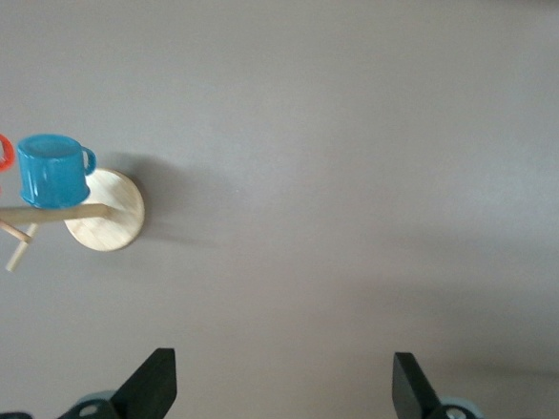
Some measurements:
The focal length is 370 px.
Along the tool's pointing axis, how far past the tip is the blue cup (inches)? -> 10.7 in.
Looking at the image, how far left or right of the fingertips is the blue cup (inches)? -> Left 11.3 in.
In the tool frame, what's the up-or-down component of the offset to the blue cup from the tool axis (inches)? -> Up 4.9 in.
